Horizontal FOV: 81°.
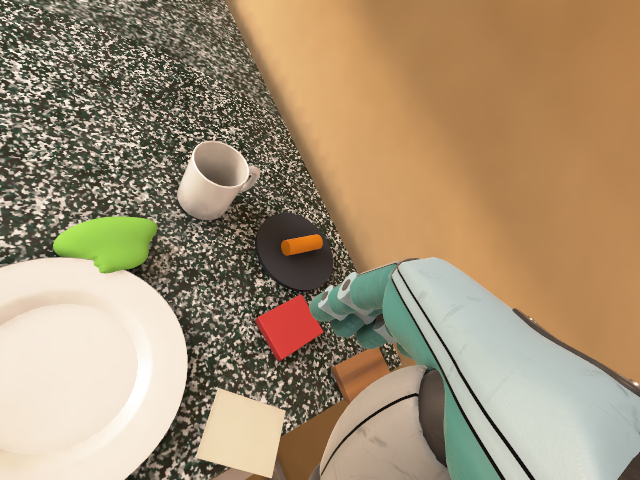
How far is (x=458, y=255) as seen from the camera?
66.7 centimetres

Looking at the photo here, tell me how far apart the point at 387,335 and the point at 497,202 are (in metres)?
0.476

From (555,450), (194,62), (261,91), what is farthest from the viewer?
(261,91)

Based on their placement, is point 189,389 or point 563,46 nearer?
point 189,389

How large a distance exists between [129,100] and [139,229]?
269 millimetres

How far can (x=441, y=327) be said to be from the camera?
100 millimetres

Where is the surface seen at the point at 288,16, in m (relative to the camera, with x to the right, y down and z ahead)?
(-0.076, -0.540, 0.909)

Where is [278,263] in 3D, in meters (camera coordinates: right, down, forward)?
(-0.068, 0.039, 0.618)

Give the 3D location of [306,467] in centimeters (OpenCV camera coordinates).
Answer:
(-4.1, 69.4, 115.0)

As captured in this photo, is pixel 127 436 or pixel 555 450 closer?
pixel 555 450

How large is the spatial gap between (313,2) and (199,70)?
1.012ft

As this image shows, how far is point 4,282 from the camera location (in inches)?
15.91

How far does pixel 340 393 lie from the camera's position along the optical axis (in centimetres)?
57.4

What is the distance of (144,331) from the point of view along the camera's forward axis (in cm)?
45.6

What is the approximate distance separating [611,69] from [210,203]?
0.556 m

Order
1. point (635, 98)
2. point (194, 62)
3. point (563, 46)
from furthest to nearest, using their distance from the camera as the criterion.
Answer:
point (194, 62) → point (563, 46) → point (635, 98)

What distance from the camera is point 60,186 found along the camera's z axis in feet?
1.641

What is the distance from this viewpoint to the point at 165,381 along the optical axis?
441 mm

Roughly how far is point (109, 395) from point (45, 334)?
0.096 m

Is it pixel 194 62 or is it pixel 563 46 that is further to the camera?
pixel 194 62

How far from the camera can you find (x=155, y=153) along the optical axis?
0.604m

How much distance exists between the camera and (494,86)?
580 mm

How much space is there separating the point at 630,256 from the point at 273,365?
49.6 cm
